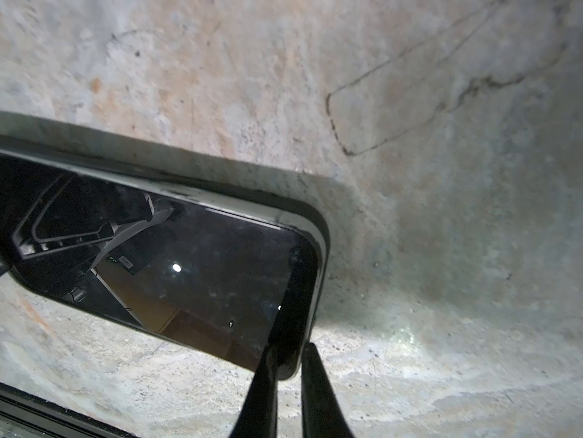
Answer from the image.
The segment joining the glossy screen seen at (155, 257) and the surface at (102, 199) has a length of 2.8 centimeters.
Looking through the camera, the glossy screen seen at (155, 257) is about 10.0 centimeters away.
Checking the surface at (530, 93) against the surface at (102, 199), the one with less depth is the surface at (530, 93).
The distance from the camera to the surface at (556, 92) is 6.1 centimeters.
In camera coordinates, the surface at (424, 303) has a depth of 9.2 centimeters.
